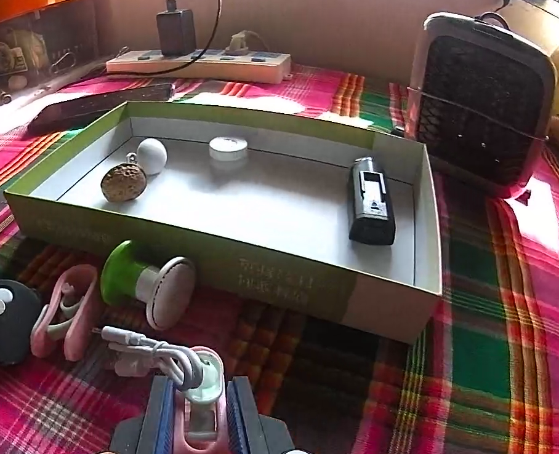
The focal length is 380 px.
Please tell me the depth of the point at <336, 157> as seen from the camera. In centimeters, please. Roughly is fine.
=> Maybe 28 centimeters.
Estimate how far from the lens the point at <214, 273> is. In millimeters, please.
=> It's roughly 173 millimeters from the lens.
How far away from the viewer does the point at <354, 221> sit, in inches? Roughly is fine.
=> The point at <354, 221> sits about 8 inches away.
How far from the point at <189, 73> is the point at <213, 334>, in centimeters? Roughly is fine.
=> That's roughly 40 centimeters.
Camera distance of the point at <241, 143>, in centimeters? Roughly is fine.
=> About 26 centimeters from the camera.
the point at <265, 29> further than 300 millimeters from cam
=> Yes.
